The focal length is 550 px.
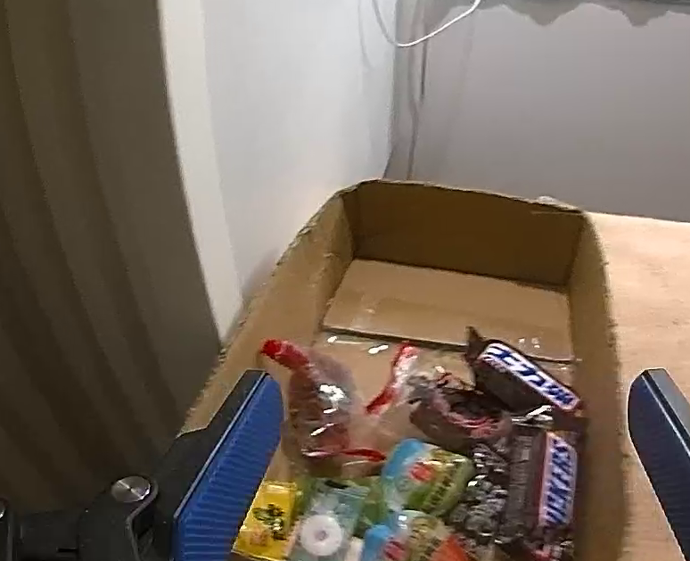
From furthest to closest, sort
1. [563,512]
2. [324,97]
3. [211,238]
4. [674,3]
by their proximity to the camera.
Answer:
1. [674,3]
2. [324,97]
3. [211,238]
4. [563,512]

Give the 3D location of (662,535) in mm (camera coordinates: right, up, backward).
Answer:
(140, -124, -204)

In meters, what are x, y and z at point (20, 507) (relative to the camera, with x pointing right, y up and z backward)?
(-0.209, -0.142, -0.279)

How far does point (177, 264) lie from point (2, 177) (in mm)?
107

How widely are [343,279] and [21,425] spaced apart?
0.232m

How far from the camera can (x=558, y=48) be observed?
0.708 m

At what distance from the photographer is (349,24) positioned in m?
0.454

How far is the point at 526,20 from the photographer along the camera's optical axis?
2.281 feet

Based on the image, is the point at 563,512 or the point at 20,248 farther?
the point at 20,248

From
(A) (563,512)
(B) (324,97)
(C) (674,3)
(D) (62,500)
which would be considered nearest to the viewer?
(A) (563,512)

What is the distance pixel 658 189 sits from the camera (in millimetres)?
790

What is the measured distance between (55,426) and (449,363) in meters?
0.253

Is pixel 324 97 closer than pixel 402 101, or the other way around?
pixel 324 97

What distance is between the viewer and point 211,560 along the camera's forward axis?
0.264 ft

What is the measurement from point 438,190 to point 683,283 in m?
0.197

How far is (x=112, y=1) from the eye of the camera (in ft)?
0.524

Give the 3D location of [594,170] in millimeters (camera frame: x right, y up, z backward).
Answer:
(396, 175, -802)

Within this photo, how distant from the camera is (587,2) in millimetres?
656

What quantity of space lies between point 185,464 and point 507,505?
0.162 m

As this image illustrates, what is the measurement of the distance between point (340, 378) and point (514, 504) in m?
0.097

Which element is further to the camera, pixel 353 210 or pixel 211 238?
pixel 353 210

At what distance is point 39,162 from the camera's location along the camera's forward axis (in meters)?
0.213

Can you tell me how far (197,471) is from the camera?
87mm
